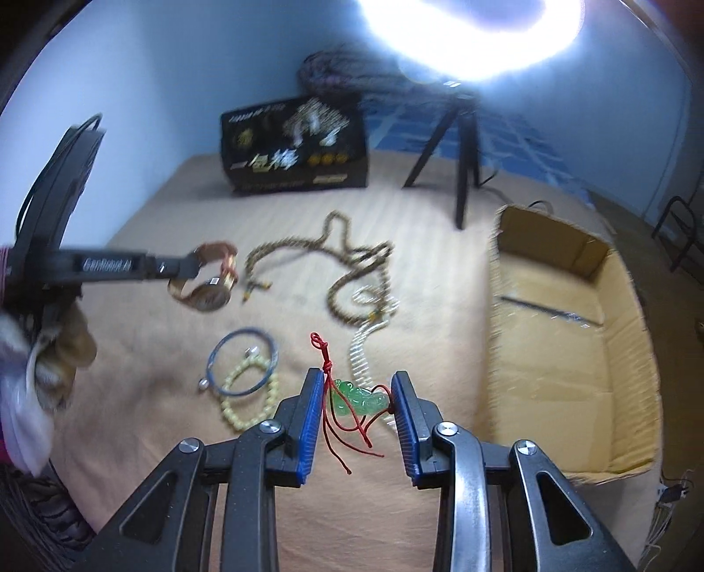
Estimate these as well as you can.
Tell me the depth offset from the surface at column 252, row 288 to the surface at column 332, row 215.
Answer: 6.5 centimetres.
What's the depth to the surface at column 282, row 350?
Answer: 23.6 centimetres.
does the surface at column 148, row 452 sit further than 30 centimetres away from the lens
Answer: No.
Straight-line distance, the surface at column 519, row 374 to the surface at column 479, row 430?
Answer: 6.3 centimetres.
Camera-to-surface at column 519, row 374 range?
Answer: 19.8 centimetres.
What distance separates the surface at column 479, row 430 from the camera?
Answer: 17.8 centimetres.
